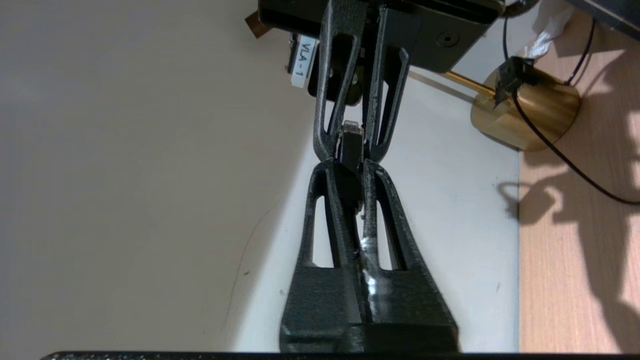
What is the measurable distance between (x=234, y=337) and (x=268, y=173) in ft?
0.62

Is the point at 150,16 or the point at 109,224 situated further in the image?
the point at 150,16

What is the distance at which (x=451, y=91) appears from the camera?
1.936ft

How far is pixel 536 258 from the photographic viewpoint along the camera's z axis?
0.47 m

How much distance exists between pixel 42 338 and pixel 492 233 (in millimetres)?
542

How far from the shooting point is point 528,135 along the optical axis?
518mm

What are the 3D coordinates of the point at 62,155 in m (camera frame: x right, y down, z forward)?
(-0.271, -0.033, 0.341)

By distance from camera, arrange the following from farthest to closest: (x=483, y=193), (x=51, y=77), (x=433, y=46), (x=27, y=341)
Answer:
(x=483, y=193), (x=51, y=77), (x=27, y=341), (x=433, y=46)

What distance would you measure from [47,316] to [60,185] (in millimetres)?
125

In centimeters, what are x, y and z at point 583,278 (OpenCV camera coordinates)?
(32.2, 11.2, 39.9)

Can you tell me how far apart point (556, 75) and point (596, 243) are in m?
0.32

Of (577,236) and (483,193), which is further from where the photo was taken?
(483,193)

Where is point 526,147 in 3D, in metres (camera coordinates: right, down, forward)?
(0.344, -0.066, 0.544)

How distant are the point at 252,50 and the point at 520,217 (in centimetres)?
48.7

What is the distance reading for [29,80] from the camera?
359 millimetres

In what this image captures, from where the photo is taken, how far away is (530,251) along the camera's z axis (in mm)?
487

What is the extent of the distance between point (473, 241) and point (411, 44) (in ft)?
1.33

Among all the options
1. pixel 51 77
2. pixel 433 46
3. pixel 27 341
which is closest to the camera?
pixel 433 46

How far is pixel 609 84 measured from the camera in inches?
18.16

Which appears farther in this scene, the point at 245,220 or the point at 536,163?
the point at 536,163

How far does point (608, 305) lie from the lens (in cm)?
36.4

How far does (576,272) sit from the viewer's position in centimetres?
41.0

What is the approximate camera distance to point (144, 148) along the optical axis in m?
0.37
